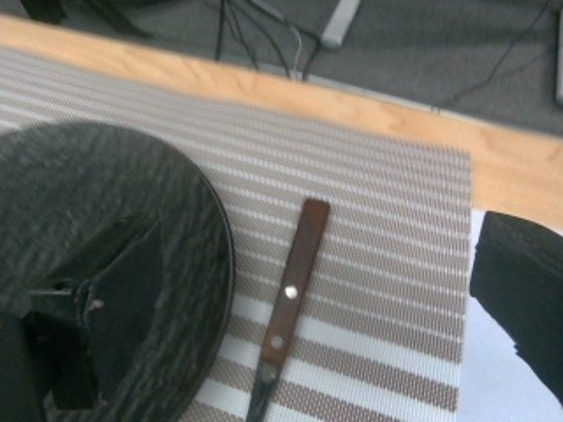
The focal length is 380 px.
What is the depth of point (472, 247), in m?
0.226
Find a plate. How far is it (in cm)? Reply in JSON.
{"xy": [11, 203], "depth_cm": 22.5}
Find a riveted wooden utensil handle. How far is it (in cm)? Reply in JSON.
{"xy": [308, 232], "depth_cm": 22.1}
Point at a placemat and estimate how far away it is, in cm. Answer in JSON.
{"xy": [373, 364], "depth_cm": 19.3}
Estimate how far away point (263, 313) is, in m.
0.206
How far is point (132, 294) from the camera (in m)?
0.075
